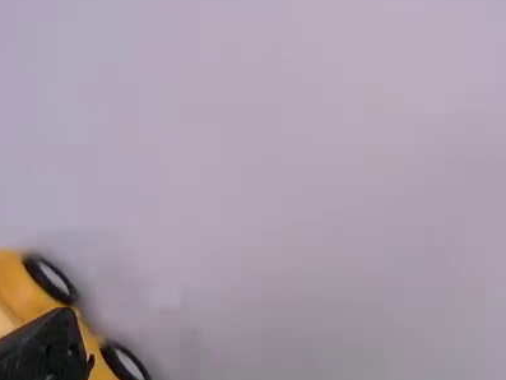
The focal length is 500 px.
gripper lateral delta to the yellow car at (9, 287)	0.12 m to the left.
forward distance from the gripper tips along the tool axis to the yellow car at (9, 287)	0.07 m.
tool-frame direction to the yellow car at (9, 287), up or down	Down.
